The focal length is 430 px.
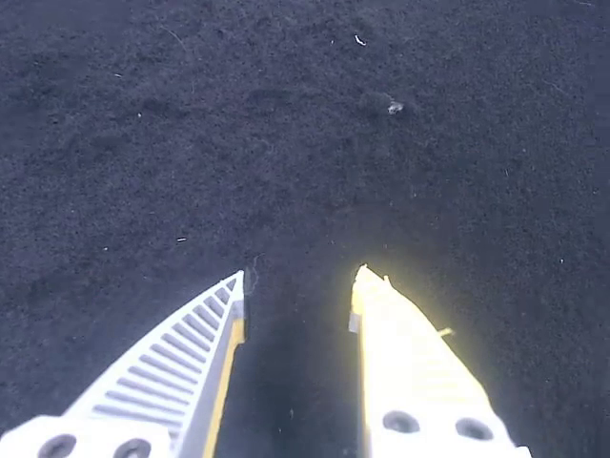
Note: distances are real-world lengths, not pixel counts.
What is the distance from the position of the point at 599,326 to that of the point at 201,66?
0.228 m

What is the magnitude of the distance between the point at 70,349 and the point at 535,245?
0.690ft

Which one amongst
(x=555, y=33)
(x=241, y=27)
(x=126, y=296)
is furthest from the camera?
(x=555, y=33)

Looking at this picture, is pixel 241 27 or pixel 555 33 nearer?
pixel 241 27

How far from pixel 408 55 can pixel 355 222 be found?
0.102 m

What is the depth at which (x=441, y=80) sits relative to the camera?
0.231 meters

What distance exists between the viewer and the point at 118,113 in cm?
17.4

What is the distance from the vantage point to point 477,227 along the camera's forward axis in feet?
0.686

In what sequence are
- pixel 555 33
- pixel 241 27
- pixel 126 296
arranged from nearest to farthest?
pixel 126 296 → pixel 241 27 → pixel 555 33

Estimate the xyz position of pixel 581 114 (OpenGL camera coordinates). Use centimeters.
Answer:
(17.3, 6.5, -26.0)

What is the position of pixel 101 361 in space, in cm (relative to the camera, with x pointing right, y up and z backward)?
(-6.4, -4.6, -14.6)

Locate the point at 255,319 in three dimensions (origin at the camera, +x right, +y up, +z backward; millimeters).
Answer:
(-14, -36, -165)

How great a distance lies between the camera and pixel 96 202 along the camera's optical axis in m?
0.161

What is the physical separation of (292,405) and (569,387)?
0.132 m

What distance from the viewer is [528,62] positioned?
0.847ft

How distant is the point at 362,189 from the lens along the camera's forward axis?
0.643 ft

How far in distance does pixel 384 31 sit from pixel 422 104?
0.045 m

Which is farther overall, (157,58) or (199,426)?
(157,58)

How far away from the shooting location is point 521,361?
195mm

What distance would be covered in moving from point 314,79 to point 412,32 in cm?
7.1

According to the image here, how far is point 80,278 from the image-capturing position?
0.498 ft

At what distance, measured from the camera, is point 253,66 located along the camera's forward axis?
0.198 metres

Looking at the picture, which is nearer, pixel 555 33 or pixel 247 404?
pixel 247 404
